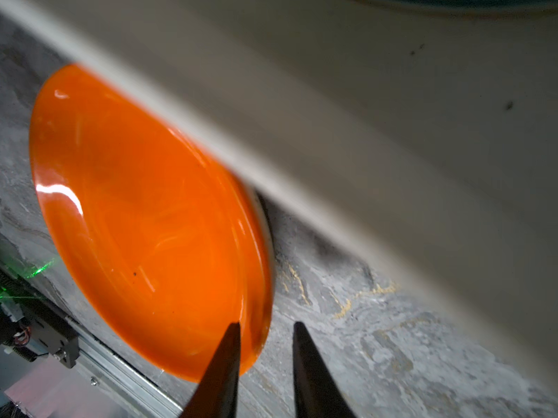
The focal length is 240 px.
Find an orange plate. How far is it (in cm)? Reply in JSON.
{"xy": [145, 216], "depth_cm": 13.2}
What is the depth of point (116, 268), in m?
0.15
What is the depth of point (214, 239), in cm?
12.2
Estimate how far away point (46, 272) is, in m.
0.24
